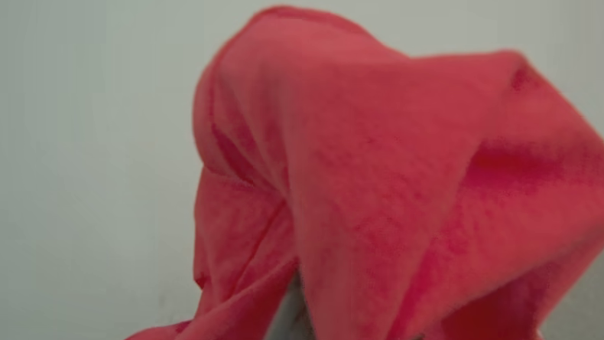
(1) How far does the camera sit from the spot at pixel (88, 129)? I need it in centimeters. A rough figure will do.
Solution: 28 centimeters.
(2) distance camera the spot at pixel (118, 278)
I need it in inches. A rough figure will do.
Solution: Its depth is about 13 inches.
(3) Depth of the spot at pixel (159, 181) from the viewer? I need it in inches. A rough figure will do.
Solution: I'd estimate 12 inches.
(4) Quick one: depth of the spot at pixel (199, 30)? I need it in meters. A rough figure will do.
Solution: I'd estimate 0.29 meters.
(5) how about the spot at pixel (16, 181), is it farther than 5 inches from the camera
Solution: yes
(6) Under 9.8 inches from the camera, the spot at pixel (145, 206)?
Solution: no
